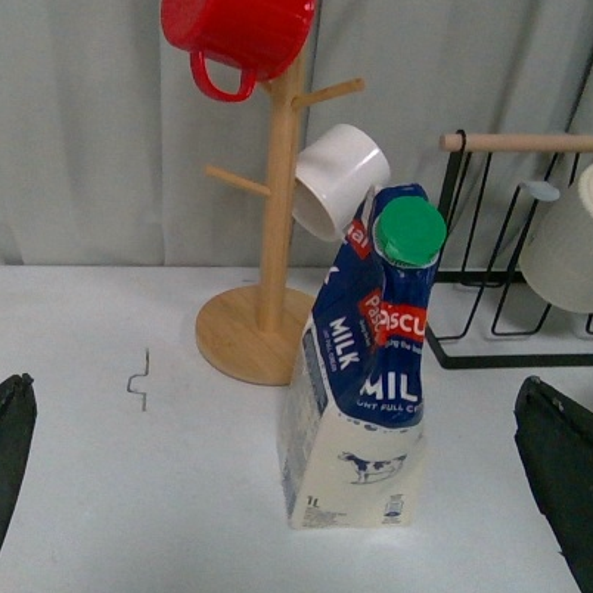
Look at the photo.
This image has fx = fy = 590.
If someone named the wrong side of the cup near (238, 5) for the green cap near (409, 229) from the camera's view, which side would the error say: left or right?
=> Left.
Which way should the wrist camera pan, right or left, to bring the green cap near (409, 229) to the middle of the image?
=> Right.
